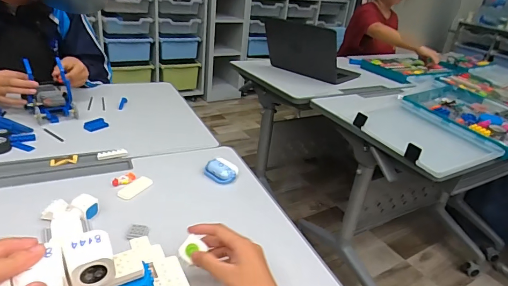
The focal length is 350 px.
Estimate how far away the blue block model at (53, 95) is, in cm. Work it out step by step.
Edges: (56, 57), (55, 123)
Real size ≈ 15.9 cm
Apparent size = √((56 - 55)² + (123 - 57)²) = 66 px
Depth = focal length × real size / apparent size = 350 × 15.9 / 66 = 84.3 cm
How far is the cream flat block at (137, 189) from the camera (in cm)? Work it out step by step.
Edges: (119, 198), (149, 178)
Real size ≈ 6.4 cm
Apparent size = √((149 - 119)² + (198 - 178)²) = 36 px
Depth = focal length × real size / apparent size = 350 × 6.4 / 36 = 62.2 cm
